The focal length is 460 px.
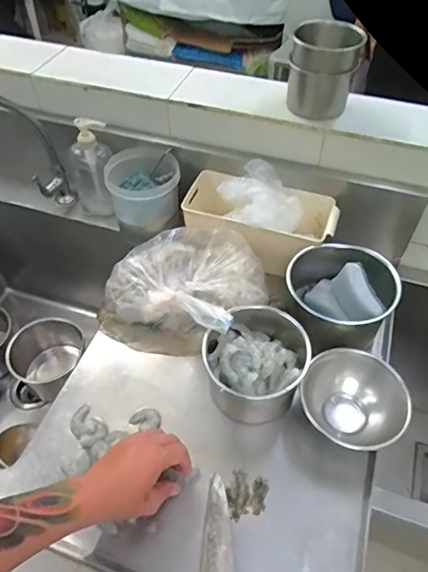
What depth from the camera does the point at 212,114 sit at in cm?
85.4

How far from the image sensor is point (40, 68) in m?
0.961

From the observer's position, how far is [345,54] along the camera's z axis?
0.733m

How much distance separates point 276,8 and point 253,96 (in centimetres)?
166.9

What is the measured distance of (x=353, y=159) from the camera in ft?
2.723

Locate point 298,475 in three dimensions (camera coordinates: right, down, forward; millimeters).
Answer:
(122, 275, 664)

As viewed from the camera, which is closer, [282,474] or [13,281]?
[282,474]

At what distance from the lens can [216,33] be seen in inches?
97.61

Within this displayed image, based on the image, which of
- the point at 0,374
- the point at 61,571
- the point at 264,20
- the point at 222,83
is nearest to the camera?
the point at 222,83

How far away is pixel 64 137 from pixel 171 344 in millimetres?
487

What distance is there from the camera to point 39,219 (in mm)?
1210

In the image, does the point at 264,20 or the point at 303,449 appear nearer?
the point at 303,449

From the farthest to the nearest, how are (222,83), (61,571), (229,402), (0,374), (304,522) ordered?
(61,571), (0,374), (222,83), (229,402), (304,522)

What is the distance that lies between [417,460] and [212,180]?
88.4 cm

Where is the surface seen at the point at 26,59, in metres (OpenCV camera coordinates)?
(-0.409, -0.492, 0.996)

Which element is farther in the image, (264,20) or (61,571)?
(264,20)

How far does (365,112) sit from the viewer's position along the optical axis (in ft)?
2.684

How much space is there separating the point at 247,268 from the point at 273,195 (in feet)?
0.473

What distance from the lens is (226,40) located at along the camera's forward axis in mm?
2491

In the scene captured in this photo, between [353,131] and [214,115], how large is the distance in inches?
10.00

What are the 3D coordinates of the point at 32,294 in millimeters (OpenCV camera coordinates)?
(-543, 24, 1368)

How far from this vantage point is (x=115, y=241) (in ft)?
4.372

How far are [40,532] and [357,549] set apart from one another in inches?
15.36
